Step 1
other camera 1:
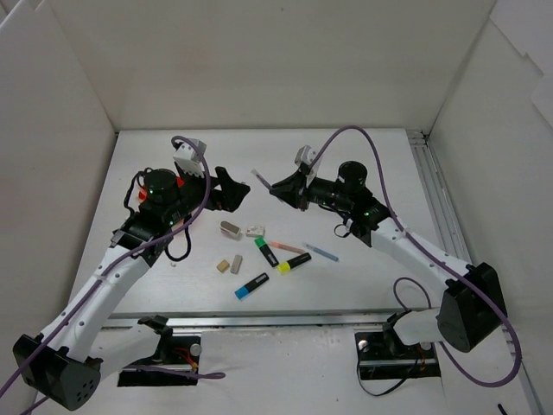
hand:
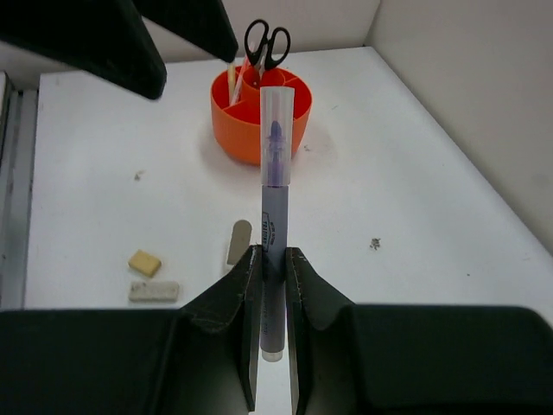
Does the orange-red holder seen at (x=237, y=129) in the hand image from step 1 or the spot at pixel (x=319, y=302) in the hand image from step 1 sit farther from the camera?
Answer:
orange-red holder seen at (x=237, y=129) in the hand image from step 1
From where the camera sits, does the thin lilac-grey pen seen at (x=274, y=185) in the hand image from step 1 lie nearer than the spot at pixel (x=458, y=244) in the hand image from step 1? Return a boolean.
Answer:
True
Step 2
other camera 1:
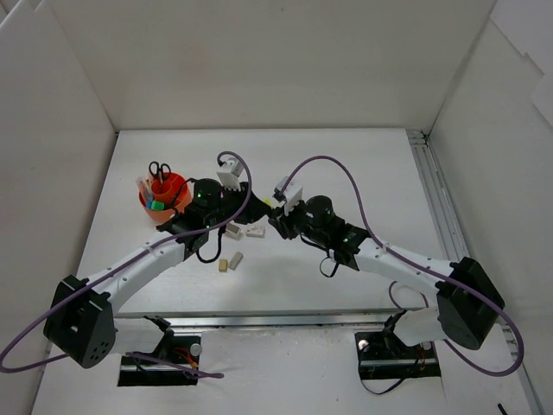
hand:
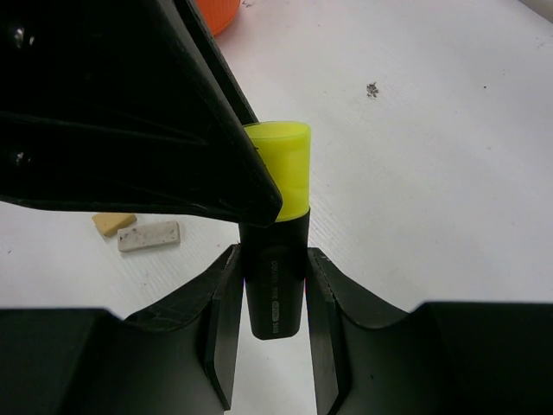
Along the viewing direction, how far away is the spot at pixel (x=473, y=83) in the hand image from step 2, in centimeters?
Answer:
39.2
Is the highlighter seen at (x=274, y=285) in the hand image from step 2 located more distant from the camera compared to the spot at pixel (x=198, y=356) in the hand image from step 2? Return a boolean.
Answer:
True
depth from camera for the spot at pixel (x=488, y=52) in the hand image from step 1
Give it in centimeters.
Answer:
54.5
